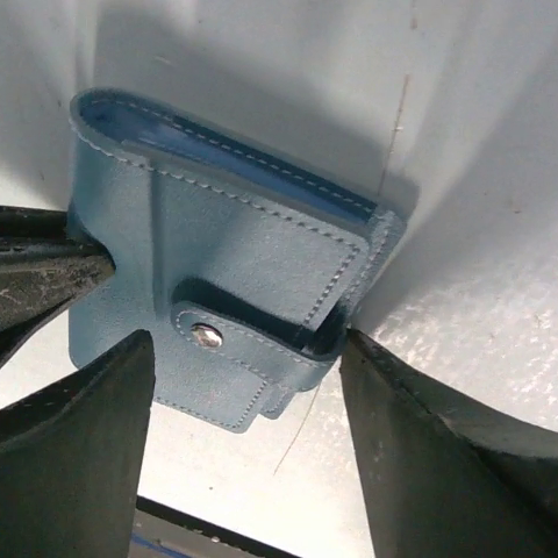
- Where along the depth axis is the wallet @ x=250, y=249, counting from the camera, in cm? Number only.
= 11.4
